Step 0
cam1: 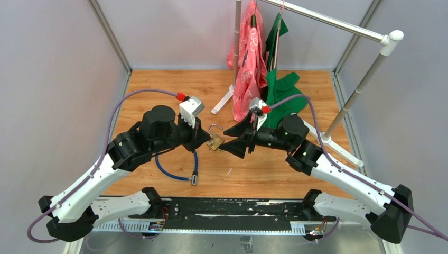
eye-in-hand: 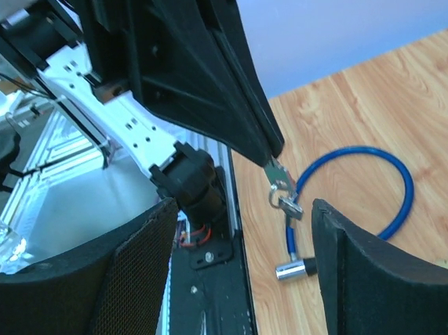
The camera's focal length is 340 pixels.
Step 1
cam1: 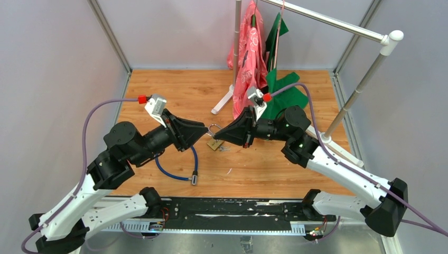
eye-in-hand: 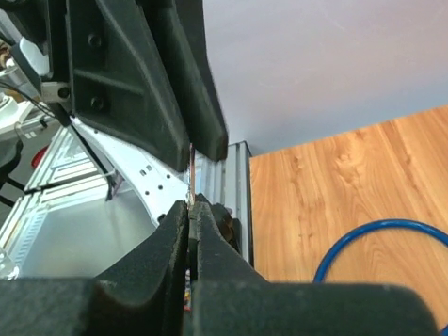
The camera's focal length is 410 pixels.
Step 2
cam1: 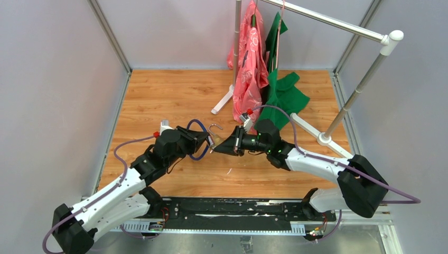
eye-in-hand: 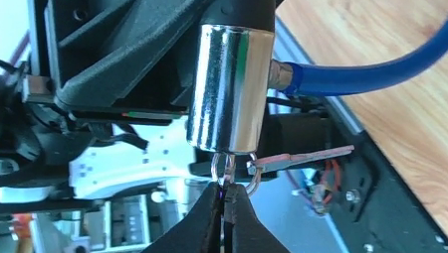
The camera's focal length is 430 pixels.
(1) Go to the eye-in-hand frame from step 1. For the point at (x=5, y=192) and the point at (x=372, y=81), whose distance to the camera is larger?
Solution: point at (x=5, y=192)
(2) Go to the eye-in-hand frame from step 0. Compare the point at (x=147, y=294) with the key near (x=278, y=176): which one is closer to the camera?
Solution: point at (x=147, y=294)
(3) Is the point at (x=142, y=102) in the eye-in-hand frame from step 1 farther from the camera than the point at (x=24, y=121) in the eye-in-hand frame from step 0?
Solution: no
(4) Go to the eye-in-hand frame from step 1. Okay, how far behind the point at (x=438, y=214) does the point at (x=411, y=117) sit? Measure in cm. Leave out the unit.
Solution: 15.8
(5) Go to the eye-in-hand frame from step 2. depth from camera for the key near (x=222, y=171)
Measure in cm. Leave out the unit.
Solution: 13.7
